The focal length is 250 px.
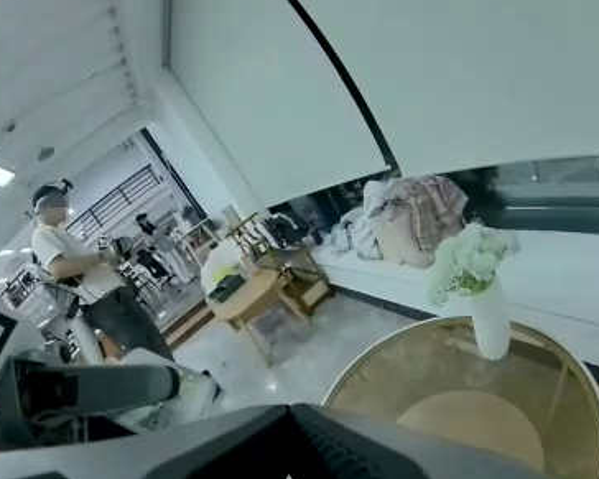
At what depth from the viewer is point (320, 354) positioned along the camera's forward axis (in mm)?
1391

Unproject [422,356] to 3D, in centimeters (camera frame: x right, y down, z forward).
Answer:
(36.5, 33.1, 63.8)

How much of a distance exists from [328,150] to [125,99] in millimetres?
2983

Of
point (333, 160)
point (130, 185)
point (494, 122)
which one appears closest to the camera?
point (494, 122)

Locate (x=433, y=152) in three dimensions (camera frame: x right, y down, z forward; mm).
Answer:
(495, -337, 874)

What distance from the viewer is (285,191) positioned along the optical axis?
2.034 meters

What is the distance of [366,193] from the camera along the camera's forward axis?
1185 mm

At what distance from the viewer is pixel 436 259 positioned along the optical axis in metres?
0.403

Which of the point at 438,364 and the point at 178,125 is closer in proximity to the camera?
the point at 438,364

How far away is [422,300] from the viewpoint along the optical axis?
108.5 cm

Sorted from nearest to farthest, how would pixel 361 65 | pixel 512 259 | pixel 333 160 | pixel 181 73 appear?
pixel 512 259, pixel 361 65, pixel 333 160, pixel 181 73

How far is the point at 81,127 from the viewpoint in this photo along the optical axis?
7.863 feet

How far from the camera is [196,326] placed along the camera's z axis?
2.886 metres

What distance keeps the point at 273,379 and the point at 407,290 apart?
964 millimetres

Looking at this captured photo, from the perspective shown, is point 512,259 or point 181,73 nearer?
point 512,259

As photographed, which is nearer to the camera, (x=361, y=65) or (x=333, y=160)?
(x=361, y=65)

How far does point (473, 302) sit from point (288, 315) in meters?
1.744

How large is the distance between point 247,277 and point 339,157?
1116mm

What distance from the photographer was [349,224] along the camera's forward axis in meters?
1.609

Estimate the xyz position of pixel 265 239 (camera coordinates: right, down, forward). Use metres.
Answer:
(-0.222, -0.003, 1.648)

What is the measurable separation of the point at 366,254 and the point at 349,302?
26.25 inches

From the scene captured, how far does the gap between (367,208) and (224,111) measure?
60.68 inches

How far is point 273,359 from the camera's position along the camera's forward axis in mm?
1568
